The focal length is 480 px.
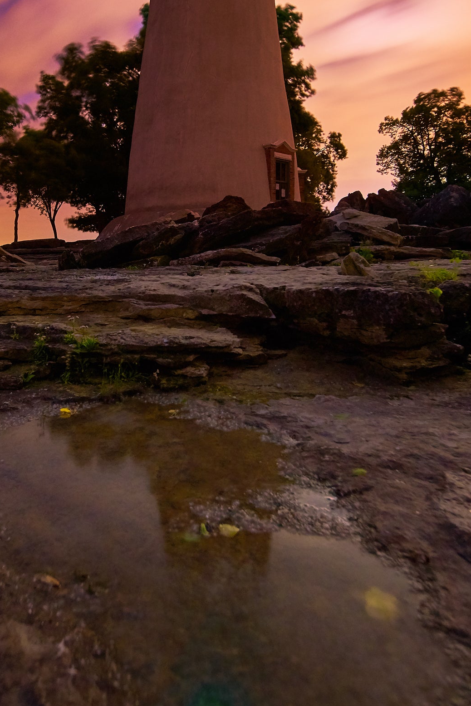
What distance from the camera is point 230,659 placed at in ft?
5.88

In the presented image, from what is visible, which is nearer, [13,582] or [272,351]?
[13,582]

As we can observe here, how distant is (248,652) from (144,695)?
373 millimetres

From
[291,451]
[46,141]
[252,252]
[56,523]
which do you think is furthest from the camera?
[46,141]

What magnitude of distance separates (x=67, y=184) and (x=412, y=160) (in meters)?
26.9

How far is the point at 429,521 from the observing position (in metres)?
2.60

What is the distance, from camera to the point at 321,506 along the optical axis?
9.00 feet

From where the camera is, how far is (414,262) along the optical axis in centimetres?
751

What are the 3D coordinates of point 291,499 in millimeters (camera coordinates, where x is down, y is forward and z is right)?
(743, 2789, 275)

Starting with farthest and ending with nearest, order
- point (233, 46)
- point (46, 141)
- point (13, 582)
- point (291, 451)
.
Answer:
point (46, 141) > point (233, 46) > point (291, 451) > point (13, 582)

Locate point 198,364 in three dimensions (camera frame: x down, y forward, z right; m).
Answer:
(0.06, 4.77, -0.39)

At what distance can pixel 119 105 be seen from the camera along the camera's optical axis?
65.7 feet

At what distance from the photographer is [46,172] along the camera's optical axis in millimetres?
19479

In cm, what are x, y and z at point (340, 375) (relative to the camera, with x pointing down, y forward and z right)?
(14, 482, 97)

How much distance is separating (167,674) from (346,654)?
2.00 ft

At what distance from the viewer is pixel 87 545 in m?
2.33

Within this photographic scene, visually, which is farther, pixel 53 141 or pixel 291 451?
pixel 53 141

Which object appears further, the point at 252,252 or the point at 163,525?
the point at 252,252

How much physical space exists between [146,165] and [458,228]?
9.23 m

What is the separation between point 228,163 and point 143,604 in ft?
45.8

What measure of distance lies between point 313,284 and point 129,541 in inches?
144

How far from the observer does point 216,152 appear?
46.1ft

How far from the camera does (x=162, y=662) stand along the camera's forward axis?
69.3 inches
